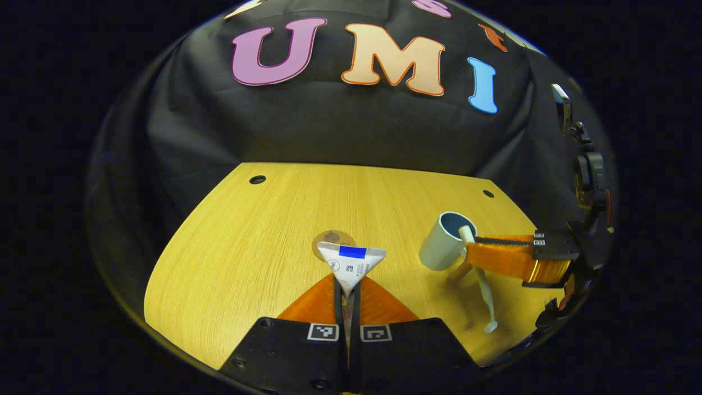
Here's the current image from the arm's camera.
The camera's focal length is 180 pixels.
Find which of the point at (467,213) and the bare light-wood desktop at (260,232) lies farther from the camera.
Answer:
point at (467,213)
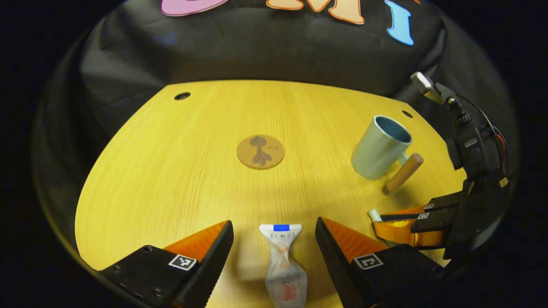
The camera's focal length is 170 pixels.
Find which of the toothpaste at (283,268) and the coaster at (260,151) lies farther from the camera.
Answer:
coaster
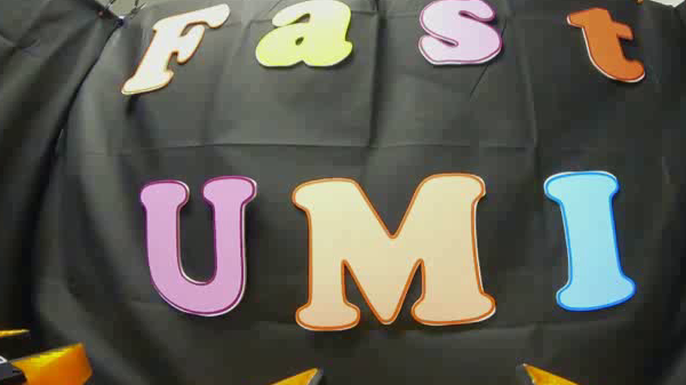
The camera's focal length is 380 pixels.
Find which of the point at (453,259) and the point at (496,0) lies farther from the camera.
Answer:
point at (496,0)
